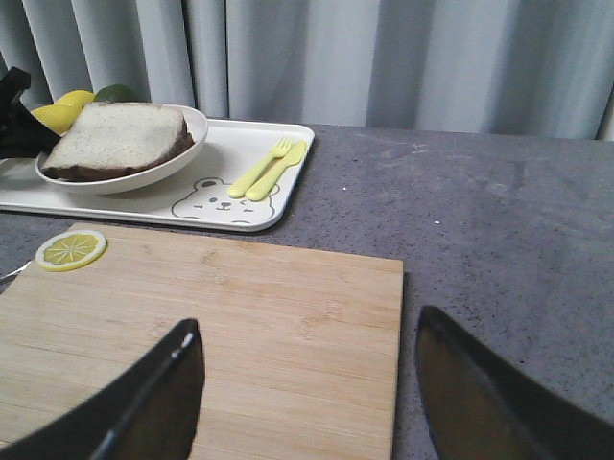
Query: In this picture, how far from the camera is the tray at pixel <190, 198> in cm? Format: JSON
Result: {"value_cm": 53.7}
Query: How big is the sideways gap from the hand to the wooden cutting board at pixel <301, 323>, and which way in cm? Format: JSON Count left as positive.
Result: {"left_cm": 0.6}
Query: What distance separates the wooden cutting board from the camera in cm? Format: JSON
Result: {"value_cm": 35.6}
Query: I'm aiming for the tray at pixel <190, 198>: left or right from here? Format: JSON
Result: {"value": "left"}
